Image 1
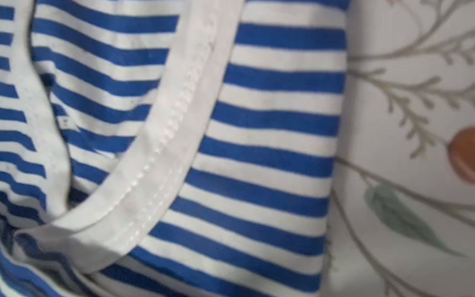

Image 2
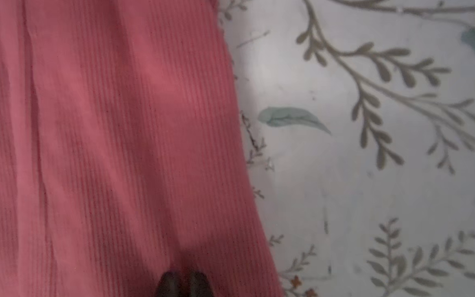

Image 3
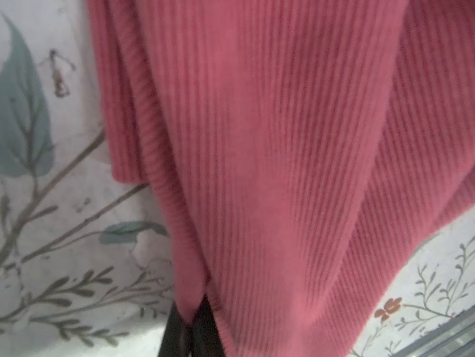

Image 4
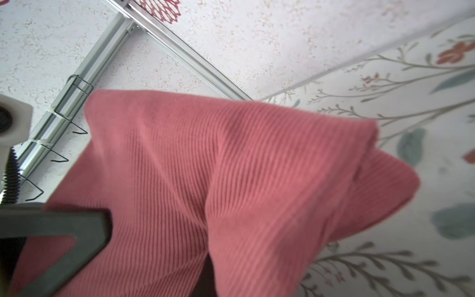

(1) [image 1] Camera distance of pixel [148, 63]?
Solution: Its depth is about 109 mm.
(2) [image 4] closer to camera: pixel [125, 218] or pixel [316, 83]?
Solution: Pixel [125, 218] is in front.
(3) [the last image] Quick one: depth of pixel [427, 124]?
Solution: 98 mm.
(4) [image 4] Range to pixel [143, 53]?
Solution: Around 435 mm.
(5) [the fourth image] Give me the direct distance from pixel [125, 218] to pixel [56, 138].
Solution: 455 mm
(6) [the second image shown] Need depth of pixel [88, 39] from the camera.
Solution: I'd estimate 82 mm.
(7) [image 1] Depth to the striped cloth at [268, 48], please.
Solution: About 89 mm.
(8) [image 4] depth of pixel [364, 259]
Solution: It's about 91 mm away.
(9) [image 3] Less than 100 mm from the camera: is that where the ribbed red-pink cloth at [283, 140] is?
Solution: Yes
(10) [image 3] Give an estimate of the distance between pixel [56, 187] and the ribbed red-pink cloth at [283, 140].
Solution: About 61 mm apart.
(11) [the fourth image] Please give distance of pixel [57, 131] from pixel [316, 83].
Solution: About 531 mm, straight-line.
